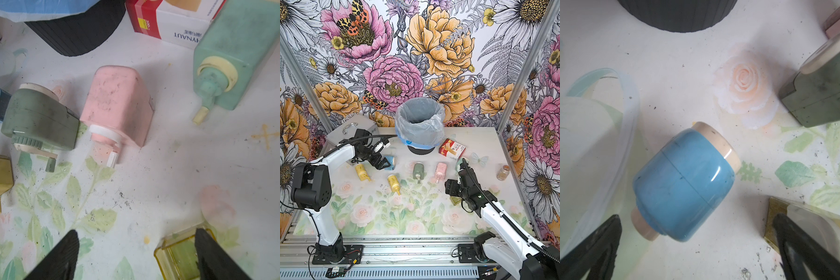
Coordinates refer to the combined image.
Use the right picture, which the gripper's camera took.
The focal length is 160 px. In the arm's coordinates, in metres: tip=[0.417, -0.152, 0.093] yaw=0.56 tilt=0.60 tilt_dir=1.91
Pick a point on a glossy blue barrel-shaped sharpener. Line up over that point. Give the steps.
Glossy blue barrel-shaped sharpener: pixel (684, 181)
Spot straight below the gripper: (699, 220)
Offset right in the image ≈ -0.010 m
Offset up in the image ≈ 0.024 m
Image right, in the arm's axes = (cos(yaw), sin(yaw)) = (cos(0.56), sin(0.56)) = (0.847, 0.531)
Image up, in the arm's axes = (-sin(yaw), cos(yaw)) = (-0.531, 0.847)
Move = offset right × image right + offset up × image up = -0.010 × (0.847, 0.531) + 0.024 × (-0.531, 0.847) = (-0.021, 0.015) m
New position = tip + move = (0.417, -0.152) + (-0.021, 0.015) = (0.396, -0.137) m
Distance to move = √((-0.021)² + 0.015²) = 0.026 m
Lined up before the move (within 0.02 m)? 0.026 ≥ 0.02, so no
